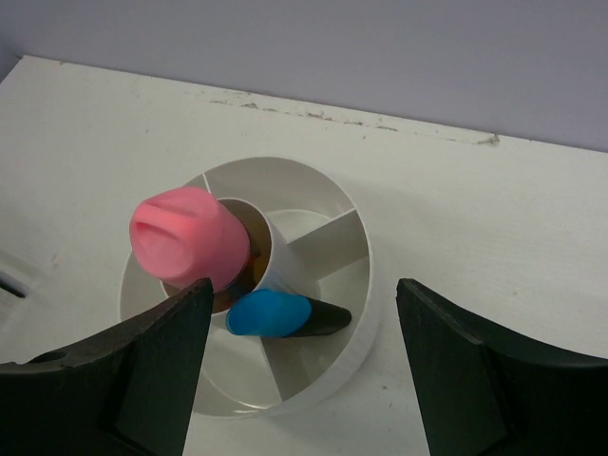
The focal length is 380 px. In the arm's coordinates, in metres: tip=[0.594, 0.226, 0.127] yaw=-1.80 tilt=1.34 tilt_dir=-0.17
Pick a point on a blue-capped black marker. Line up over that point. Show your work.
Blue-capped black marker: pixel (280, 315)
Going straight down, the gripper lands at: (349, 344)
Error right in the picture ≈ -0.017 m
Error up in the picture ≈ -0.004 m
Picture right, in the arm's axes = (cos(yaw), sin(yaw)) = (cos(-1.80), sin(-1.80)) = (-0.227, -0.974)
Picture up, in the arm's axes = (-sin(yaw), cos(yaw)) = (0.974, -0.227)
Move = error right × picture right + error up × picture up = -0.017 × (-0.227, -0.974) + (-0.004) × (0.974, -0.227) = (0.000, 0.017) m
Target = tip + move = (0.594, 0.226) + (0.000, 0.017) = (0.594, 0.243) m
Distance to move = √(0.000² + 0.017²) = 0.017 m
Already lined up (within 0.02 m)? 0.017 < 0.02, so yes
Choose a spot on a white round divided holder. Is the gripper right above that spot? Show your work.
White round divided holder: pixel (354, 240)
Going straight down, the gripper lands at: (349, 344)
Error right in the picture ≈ 0.013 m
Error up in the picture ≈ 0.055 m
Picture right, in the arm's axes = (cos(yaw), sin(yaw)) = (cos(-1.80), sin(-1.80)) = (-0.227, -0.974)
Picture up, in the arm's axes = (-sin(yaw), cos(yaw)) = (0.974, -0.227)
Move = error right × picture right + error up × picture up = 0.013 × (-0.227, -0.974) + 0.055 × (0.974, -0.227) = (0.051, -0.025) m
Target = tip + move = (0.594, 0.226) + (0.051, -0.025) = (0.645, 0.201) m
Distance to move = √(0.051² + (-0.025)²) = 0.057 m
Lined up (within 0.02 m)? 0.057 ≥ 0.02, so no
